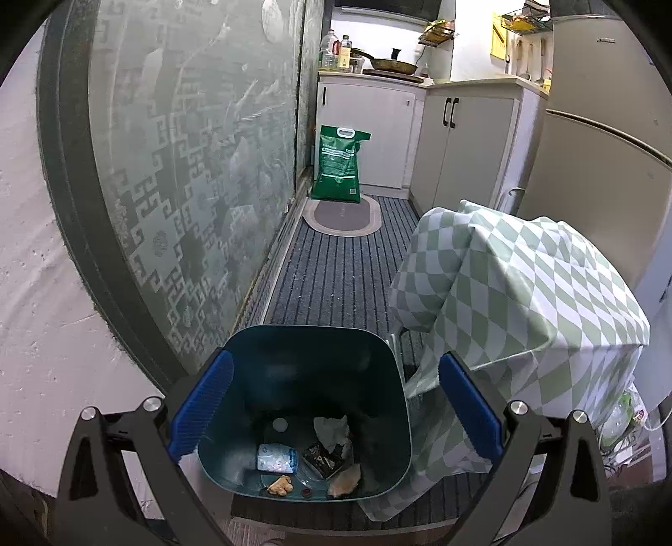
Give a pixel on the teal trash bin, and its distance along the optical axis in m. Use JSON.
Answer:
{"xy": [269, 340], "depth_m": 0.339}

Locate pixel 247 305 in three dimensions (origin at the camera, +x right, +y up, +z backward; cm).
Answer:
(-19.6, -6.1, -56.4)

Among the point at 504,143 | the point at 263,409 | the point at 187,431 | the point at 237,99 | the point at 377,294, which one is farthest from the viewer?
the point at 377,294

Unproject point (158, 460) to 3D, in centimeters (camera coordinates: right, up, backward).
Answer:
(-4.4, -4.6, -4.1)

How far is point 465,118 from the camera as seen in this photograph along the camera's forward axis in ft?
2.282

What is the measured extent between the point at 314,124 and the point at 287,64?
2.464 ft

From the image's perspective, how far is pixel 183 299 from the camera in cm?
30.2

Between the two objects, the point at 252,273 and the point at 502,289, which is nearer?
the point at 502,289

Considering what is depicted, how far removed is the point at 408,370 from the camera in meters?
0.608

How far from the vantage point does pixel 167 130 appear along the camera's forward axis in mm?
205

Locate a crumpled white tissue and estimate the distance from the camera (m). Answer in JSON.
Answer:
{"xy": [332, 429], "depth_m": 0.443}

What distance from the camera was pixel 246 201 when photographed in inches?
19.94

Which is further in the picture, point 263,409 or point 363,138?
point 363,138

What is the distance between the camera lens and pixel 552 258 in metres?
0.226

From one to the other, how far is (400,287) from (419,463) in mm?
255

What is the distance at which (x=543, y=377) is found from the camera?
5.27 inches

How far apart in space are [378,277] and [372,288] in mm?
64

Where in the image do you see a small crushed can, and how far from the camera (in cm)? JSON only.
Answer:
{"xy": [277, 458], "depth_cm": 39.6}

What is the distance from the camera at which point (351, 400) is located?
42.0cm

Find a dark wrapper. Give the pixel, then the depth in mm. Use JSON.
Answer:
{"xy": [324, 460], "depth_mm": 399}

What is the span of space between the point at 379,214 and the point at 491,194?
2.372 feet
